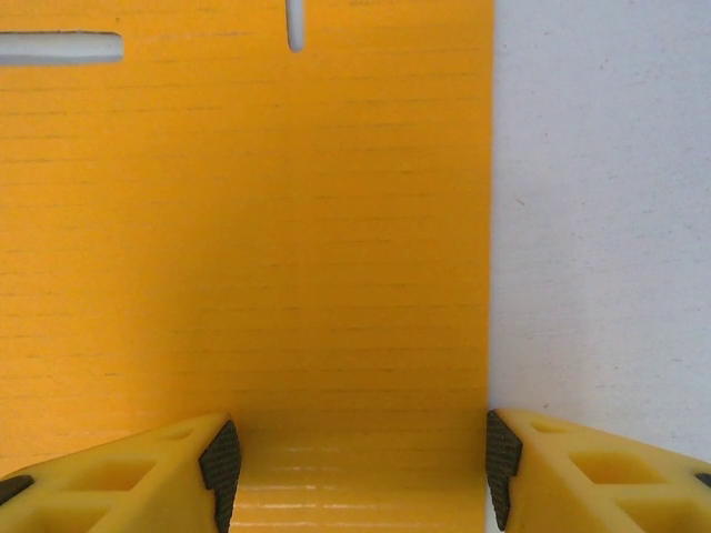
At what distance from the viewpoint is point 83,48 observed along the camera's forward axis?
0.273 ft

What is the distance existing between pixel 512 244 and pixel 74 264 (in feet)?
0.292

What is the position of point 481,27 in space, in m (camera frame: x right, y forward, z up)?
(0.023, 0.081, 0.045)

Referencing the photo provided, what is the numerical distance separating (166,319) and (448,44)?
0.256 feet

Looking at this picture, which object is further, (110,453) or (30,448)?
(30,448)

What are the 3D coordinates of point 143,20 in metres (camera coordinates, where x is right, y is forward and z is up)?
(-0.040, 0.081, 0.046)

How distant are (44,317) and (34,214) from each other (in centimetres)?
2.1

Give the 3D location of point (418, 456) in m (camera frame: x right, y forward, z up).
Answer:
(0.013, 0.092, -0.041)

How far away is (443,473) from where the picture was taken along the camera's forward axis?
9.2 centimetres

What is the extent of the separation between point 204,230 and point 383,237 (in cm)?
3.6

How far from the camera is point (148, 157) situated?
8.5 centimetres

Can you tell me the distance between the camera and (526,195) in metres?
0.085

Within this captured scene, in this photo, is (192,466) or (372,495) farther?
(372,495)

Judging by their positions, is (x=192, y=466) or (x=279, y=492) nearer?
(x=192, y=466)

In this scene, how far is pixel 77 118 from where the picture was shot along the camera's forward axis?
0.276 feet

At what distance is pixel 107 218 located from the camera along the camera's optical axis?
0.087 m

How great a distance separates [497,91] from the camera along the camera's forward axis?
8.3 cm

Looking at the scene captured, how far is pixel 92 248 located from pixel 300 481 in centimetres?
6.6

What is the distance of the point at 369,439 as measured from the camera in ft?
0.301

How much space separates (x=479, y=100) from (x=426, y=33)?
0.053 feet

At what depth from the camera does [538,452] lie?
66 millimetres
